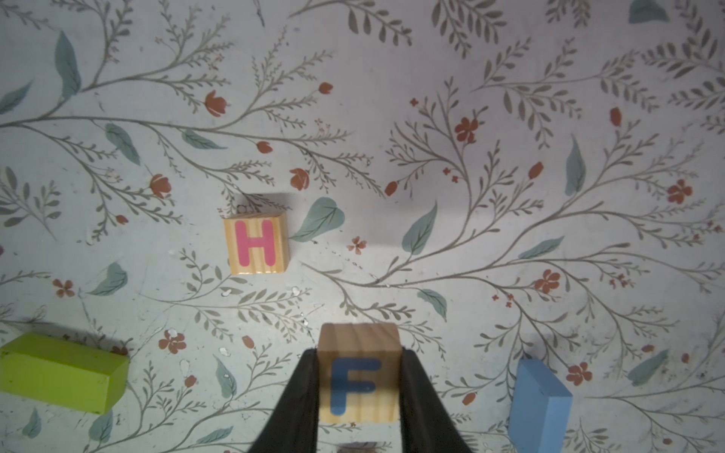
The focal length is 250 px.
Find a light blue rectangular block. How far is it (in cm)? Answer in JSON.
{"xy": [542, 397], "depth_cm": 15.4}
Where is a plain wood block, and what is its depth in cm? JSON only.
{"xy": [358, 350], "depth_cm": 8.6}
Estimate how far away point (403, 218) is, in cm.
15.1
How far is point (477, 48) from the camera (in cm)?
13.3
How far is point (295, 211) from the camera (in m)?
0.15
